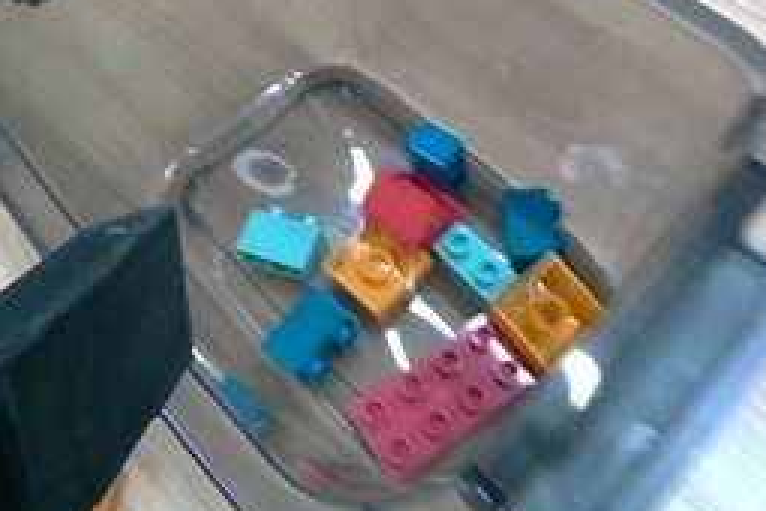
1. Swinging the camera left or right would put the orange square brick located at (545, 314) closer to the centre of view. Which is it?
right
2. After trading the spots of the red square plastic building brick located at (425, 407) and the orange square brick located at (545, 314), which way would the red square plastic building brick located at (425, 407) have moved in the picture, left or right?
right
